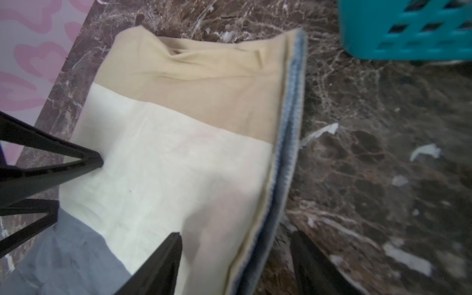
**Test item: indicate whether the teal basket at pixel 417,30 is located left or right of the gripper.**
For the teal basket at pixel 417,30, it's right.

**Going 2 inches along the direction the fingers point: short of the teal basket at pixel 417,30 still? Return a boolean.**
False

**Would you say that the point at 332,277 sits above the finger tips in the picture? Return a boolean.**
False.

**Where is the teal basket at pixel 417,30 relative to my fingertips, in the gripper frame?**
Go 3.0 inches to the right, 3.9 inches up and 0.8 inches forward.

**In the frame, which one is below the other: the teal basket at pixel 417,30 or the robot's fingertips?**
In the frame, the robot's fingertips are below the teal basket at pixel 417,30.

